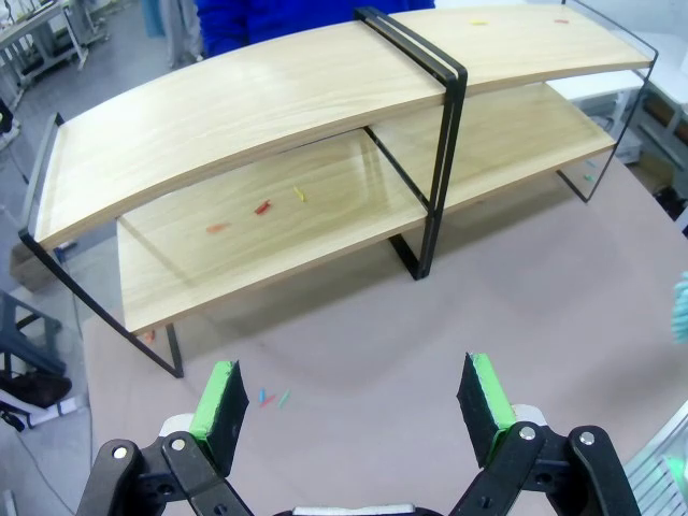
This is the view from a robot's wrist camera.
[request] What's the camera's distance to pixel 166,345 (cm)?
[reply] Pixel 166,345 has a depth from the camera of 57.2 cm.
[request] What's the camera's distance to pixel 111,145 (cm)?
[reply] Pixel 111,145 has a depth from the camera of 32.6 cm.
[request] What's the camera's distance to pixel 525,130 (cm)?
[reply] Pixel 525,130 has a depth from the camera of 56.5 cm.
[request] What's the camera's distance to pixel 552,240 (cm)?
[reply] Pixel 552,240 has a depth from the camera of 64.0 cm.
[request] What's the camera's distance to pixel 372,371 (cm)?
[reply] Pixel 372,371 has a depth from the camera of 54.2 cm.
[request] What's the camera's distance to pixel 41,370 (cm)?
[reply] Pixel 41,370 has a depth from the camera of 126.5 cm.
